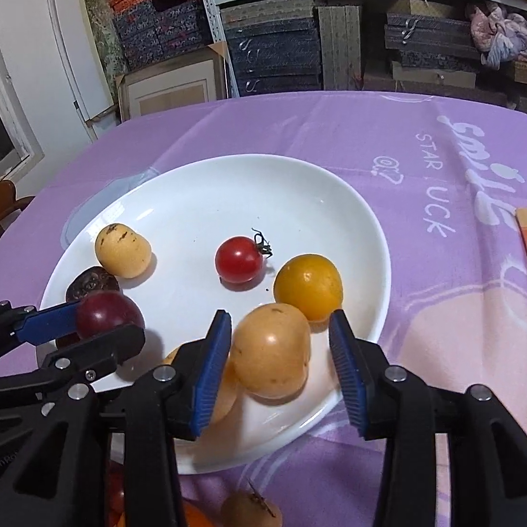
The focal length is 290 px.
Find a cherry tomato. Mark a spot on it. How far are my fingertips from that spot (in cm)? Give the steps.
Where the fingertips would meet: pixel (281, 327), depth: about 12.9 cm
Cherry tomato: pixel (238, 259), depth: about 18.0 cm
Ahead = object depth - fingertip depth = 18.0 - 12.9 = 5.1 cm
Right of the fingertips: about -2.6 cm
Down from the fingertips: about -2.8 cm
Total distance = sqrt(ahead^2 + right^2 + down^2) = sqrt(5.1^2 + (-2.6)^2 + (-2.8)^2) = 6.4 cm
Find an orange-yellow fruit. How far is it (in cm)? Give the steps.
Position in the image: (309, 286)
Edges: (283, 266), (340, 308)
Size in pixels = sqrt((340 - 283)^2 + (308 - 266)^2) = 71 px
True size: about 3.8 cm
Distance from the camera = focal length * true size / size in pixels = 290 * 3.8 / 71 = 15.5 cm
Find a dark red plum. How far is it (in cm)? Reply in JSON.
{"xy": [108, 317], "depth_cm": 13.1}
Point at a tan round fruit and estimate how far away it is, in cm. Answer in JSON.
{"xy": [270, 357], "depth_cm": 11.5}
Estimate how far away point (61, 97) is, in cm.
96.8
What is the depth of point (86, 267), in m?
0.217
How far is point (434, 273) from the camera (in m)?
0.182
